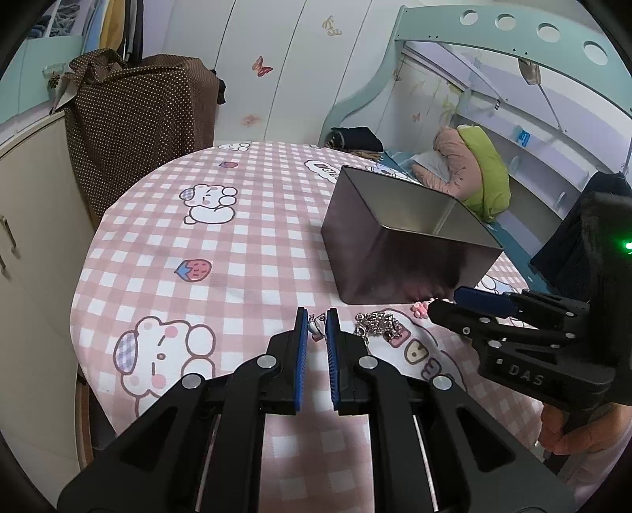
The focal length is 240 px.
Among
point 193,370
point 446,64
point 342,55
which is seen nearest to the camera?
point 193,370

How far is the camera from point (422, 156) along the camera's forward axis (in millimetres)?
1445

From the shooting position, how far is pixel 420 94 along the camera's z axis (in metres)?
1.441

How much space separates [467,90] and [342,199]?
2276 mm

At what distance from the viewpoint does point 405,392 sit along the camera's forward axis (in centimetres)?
6.2

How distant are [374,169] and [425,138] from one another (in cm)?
172.1

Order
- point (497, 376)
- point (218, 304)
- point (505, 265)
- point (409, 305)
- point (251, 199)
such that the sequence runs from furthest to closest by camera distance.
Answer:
point (505, 265)
point (251, 199)
point (409, 305)
point (218, 304)
point (497, 376)

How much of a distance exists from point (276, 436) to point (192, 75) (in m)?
0.849

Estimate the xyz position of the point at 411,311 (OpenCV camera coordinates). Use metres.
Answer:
(0.077, 0.047, 0.182)

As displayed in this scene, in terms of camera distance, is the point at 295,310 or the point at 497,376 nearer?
the point at 497,376

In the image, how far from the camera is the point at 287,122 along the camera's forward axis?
137.4 cm

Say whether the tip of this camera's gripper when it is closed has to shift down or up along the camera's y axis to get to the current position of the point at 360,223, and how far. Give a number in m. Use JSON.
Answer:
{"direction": "up", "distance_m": 0.054}

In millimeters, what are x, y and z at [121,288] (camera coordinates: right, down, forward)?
(-132, 23, 124)

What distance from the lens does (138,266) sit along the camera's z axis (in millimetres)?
142

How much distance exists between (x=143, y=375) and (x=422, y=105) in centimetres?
209.6

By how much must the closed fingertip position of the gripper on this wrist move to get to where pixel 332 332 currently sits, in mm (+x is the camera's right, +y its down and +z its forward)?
(7, -2, -32)

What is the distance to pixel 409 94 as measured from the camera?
1.428 m

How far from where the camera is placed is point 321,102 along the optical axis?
1.338 metres

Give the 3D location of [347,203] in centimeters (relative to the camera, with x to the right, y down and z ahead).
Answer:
(2.2, -3.7, 17.5)

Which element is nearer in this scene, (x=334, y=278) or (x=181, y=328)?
(x=181, y=328)

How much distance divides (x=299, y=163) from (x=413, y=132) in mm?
1742

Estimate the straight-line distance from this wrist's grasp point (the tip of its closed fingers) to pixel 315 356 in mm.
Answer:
26

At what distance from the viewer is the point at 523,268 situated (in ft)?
3.344

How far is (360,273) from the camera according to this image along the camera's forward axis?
0.155 metres

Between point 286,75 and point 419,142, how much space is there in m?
1.196

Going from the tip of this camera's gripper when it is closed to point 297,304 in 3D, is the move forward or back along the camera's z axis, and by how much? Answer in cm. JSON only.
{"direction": "forward", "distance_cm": 3.0}

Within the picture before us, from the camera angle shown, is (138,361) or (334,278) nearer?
(138,361)
